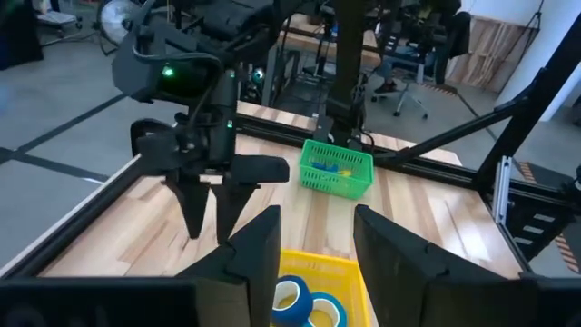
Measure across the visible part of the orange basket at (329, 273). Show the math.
Real span ~ 11.6 cm
Edge pixels: (291, 249), (367, 304)
Span in pixels = sqrt((367 - 291)**2 + (304 - 249)**2) = 94 px
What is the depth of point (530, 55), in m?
3.724
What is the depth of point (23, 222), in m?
1.366
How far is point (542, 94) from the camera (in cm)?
57.1
